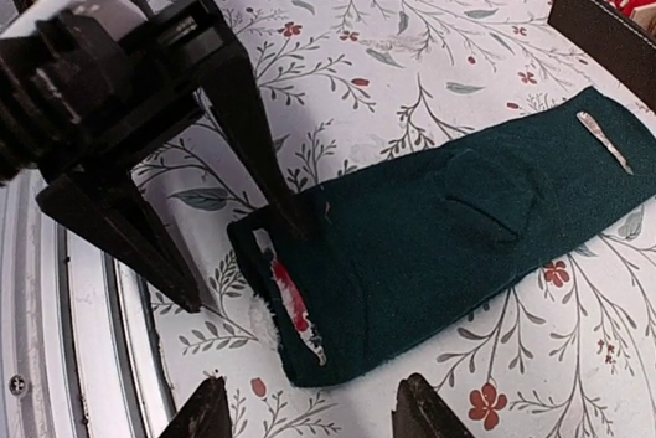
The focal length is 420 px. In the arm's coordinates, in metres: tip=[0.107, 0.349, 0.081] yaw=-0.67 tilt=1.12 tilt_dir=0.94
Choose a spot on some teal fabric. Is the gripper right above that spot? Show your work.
Teal fabric: at (427, 231)
Where the gripper would land: (327, 422)
Gap right in the image ≈ 0.048 m
Gap up in the image ≈ 0.079 m
Image right, in the arm's axes = (cos(yaw), sin(yaw)) = (cos(-0.67), sin(-0.67)) = (0.784, -0.621)
Image up, in the arm's axes = (-sin(yaw), cos(yaw)) = (0.621, 0.784)
Move = gap right · image right + gap up · image up = 0.048 · (0.784, -0.621) + 0.079 · (0.621, 0.784) = (0.087, 0.032) m
Goal = tip + move = (0.107, 0.349) + (0.087, 0.032) = (0.194, 0.381) m
Length of the move = √(0.087² + 0.032²) = 0.093 m
Lined up (within 0.02 m)? 0.093 ≥ 0.02, so no
